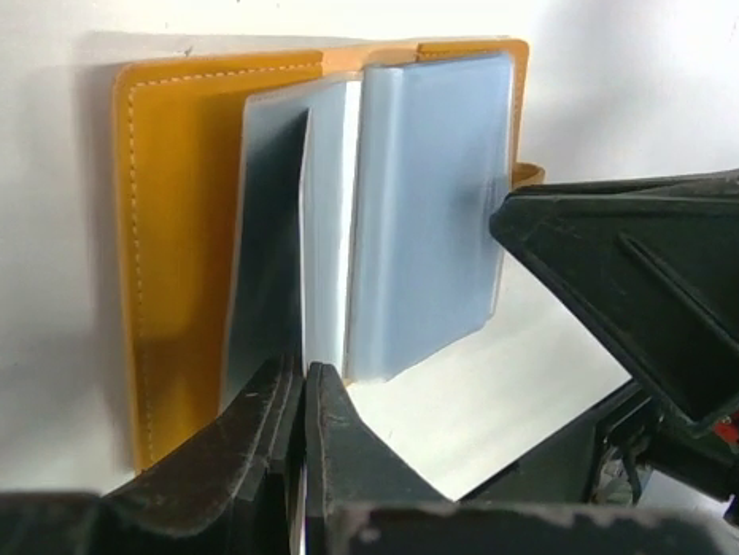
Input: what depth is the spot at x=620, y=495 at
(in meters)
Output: Looking through the camera, the spot at x=620, y=495 is about 0.485 meters away.
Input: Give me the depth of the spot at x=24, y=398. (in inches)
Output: Measured from the camera, the spot at x=24, y=398 is 5.5 inches away.
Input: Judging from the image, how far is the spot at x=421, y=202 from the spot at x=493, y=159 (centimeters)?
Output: In the real scene, the spot at x=421, y=202 and the spot at x=493, y=159 are separated by 3.7 centimeters, point to point.
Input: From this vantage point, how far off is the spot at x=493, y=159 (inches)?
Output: The spot at x=493, y=159 is at a depth of 9.0 inches.
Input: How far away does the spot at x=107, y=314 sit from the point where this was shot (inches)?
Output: The spot at x=107, y=314 is at a depth of 5.9 inches.
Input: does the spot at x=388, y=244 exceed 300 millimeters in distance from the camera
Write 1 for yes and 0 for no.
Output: 0
